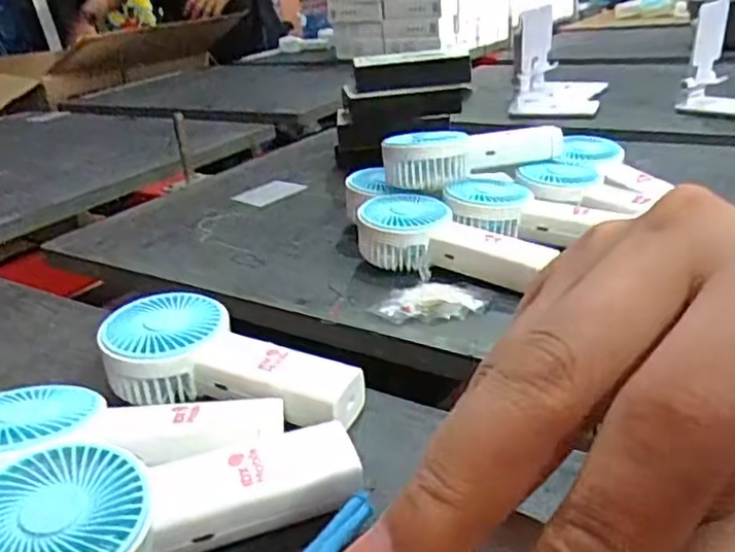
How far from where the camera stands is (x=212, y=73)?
152.9 cm

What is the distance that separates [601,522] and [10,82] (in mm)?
1696

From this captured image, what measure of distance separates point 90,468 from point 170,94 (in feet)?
4.436

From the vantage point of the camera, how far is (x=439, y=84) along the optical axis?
0.631m

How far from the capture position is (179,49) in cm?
163.0

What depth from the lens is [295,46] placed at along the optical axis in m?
1.772

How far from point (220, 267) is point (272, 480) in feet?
0.868

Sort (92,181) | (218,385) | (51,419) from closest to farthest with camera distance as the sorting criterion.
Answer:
(51,419), (218,385), (92,181)

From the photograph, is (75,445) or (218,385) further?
(218,385)

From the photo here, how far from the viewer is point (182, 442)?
25.0 centimetres

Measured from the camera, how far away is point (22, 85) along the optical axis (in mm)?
1439

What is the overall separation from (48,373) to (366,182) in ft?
0.851

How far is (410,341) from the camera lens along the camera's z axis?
0.361 meters

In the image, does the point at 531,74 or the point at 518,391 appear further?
the point at 531,74

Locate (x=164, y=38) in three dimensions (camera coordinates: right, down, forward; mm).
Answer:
(-518, -605, 1618)

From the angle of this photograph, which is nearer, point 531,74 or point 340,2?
point 531,74

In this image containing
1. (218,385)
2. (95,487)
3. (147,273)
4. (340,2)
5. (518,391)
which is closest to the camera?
(518,391)

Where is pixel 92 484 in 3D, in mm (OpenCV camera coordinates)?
(-97, 74, 224)

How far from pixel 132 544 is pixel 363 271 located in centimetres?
26.0

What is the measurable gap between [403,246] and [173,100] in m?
1.177

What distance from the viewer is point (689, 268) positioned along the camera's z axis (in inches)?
4.77

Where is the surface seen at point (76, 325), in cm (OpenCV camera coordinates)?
(-19.0, 3.3, 41.4)

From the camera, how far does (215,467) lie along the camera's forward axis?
9.42 inches
